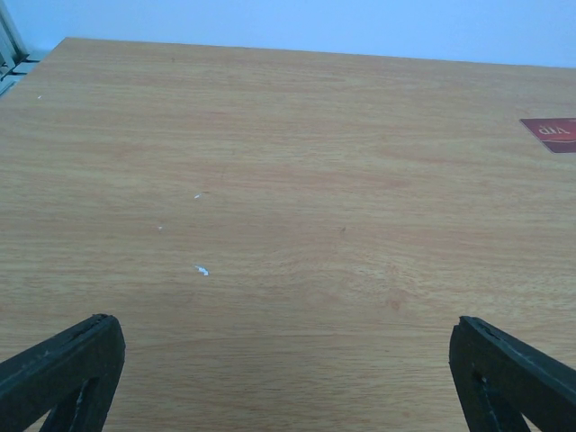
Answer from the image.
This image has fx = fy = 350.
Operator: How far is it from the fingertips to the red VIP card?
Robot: 14.1 inches
